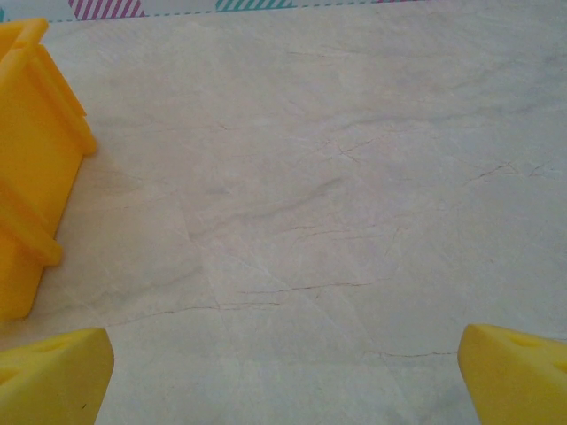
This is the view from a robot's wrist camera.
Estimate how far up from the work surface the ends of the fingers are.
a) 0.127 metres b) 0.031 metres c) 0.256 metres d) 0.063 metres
d
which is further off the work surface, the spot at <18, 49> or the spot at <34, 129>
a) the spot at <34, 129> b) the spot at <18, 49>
b
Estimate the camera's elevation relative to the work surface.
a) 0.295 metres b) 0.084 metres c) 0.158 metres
c
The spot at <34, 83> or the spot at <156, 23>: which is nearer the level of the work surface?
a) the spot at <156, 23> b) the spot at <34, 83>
a
